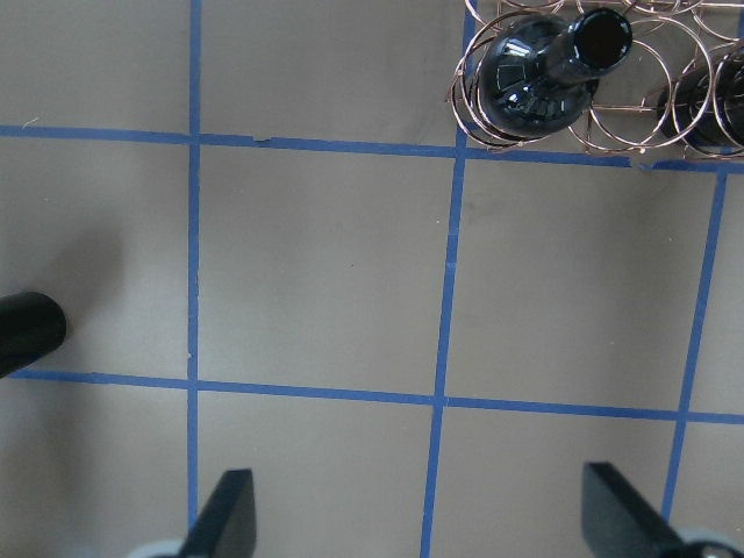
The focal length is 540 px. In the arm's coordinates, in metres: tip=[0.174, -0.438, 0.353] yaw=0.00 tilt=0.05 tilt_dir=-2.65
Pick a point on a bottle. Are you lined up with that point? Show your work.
Bottle: pixel (541, 70)
Spot straight below the gripper: (404, 296)
Gap right in the image: about 0.072 m
Gap up in the image: about 0.153 m
Image right, in the arm's axes = (cos(yaw), sin(yaw)) = (cos(0.00), sin(0.00)) = (1.000, 0.000)
Image up, in the arm's axes = (-sin(yaw), cos(yaw)) = (0.000, 1.000)
Move = gap right * image right + gap up * image up = 0.072 * (1.000, 0.000) + 0.153 * (0.000, 1.000) = (0.072, 0.153) m
New position = tip + move = (0.174, -0.438) + (0.072, 0.153) = (0.246, -0.285) m
Length of the move = sqrt(0.072^2 + 0.153^2) = 0.169 m
Lined up (within 0.02 m)? 0.169 >= 0.02, so no
